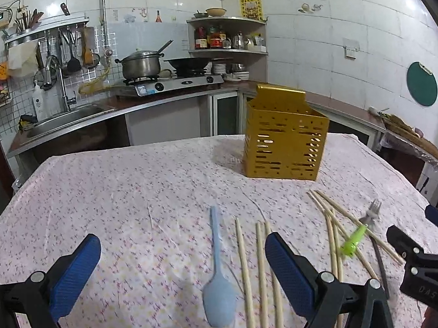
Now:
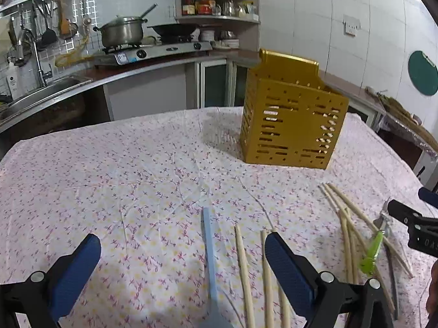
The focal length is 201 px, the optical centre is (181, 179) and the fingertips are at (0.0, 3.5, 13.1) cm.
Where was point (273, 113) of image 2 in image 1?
[266, 135]
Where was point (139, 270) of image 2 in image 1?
[161, 247]
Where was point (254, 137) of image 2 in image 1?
[252, 155]
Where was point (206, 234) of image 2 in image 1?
[213, 224]
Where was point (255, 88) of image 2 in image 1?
[251, 116]
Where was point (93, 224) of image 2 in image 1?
[125, 217]
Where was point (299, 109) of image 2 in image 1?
[286, 131]
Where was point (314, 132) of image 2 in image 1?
[301, 149]
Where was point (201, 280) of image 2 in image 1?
[209, 255]
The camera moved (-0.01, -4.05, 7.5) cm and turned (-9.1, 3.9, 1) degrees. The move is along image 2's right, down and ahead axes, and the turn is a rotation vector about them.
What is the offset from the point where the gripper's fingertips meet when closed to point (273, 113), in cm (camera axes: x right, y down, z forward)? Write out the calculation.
In image 1: (266, 135)
Lens distortion: too large to triangulate
Depth by eye ≈ 23.5 cm
Right of the camera ≈ 12.3 cm
Down from the camera ≈ -8.8 cm
Offset = (right, down, depth) - fingertips = (12.3, -8.8, 23.5) - (0.0, 3.5, 13.1) = (12.3, -12.3, 10.4) cm
Between the fingers? no
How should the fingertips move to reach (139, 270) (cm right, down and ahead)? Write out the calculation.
In image 1: (161, 247)
Lens distortion: too large to triangulate
Depth by eye ≈ 17.6 cm
Right of the camera ≈ -4.1 cm
Down from the camera ≈ 8.7 cm
Offset = (right, down, depth) - fingertips = (-4.1, 8.7, 17.6) - (0.0, 3.5, 13.1) = (-4.1, 5.2, 4.5) cm
Between the fingers? no
